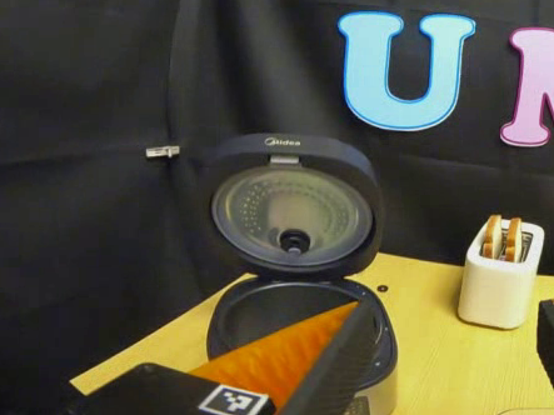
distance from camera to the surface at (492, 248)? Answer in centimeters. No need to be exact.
64 cm
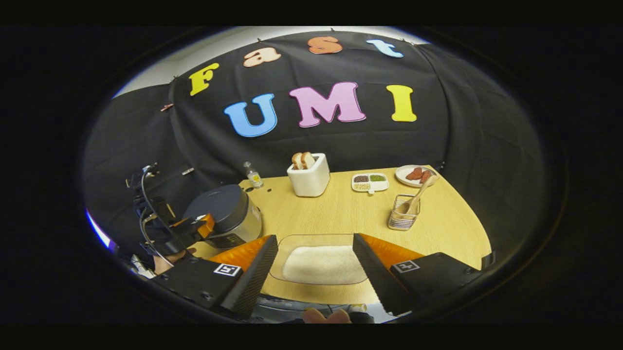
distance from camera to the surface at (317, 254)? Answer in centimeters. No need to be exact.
36 cm
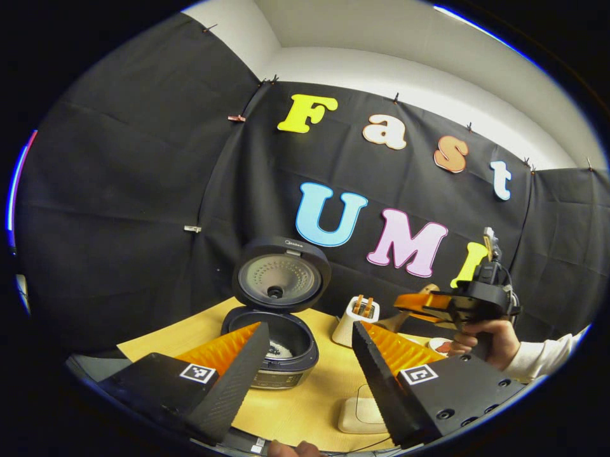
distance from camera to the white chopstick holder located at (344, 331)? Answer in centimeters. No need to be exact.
65 cm
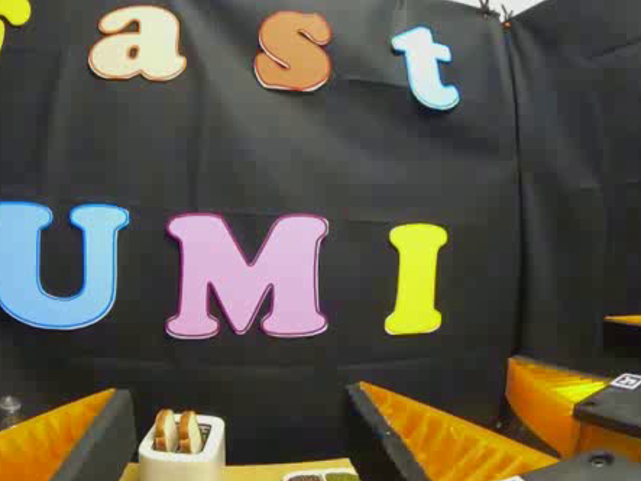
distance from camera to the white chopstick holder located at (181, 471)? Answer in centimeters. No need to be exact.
64 cm
